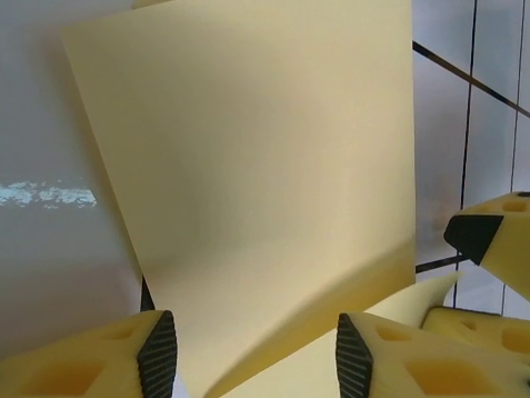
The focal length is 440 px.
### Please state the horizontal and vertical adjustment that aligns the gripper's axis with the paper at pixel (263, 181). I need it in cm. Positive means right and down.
+0.2, -2.0

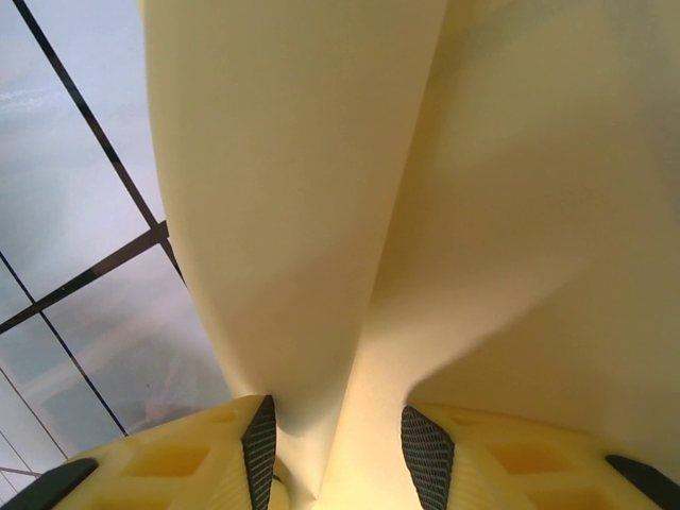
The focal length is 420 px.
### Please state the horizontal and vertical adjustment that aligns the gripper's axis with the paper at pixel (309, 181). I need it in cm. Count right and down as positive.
-0.7, -5.2

